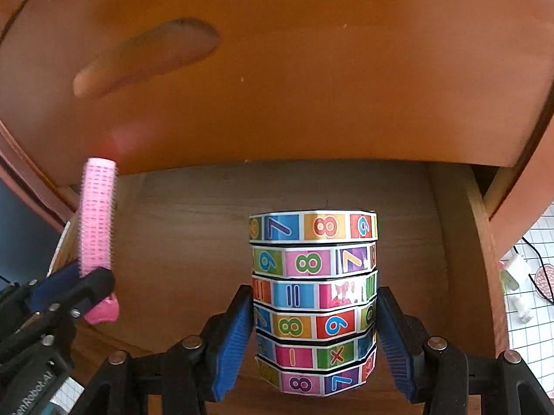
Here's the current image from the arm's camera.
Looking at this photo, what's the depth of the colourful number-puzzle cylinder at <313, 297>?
Around 8.7 centimeters.
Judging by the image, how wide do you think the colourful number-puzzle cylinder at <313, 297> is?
Around 4.7 centimeters.
